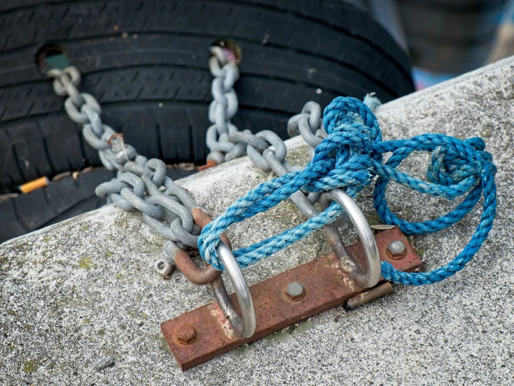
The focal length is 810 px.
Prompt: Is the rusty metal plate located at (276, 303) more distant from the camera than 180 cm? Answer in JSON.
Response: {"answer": false}

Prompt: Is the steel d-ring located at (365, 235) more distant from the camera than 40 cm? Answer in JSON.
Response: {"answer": true}

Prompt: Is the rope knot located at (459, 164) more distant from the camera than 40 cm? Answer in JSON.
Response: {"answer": true}

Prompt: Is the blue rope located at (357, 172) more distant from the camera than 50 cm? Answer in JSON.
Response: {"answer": true}

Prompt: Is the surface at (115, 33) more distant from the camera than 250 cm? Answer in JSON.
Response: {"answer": false}

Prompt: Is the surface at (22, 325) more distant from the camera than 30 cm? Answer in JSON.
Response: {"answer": true}

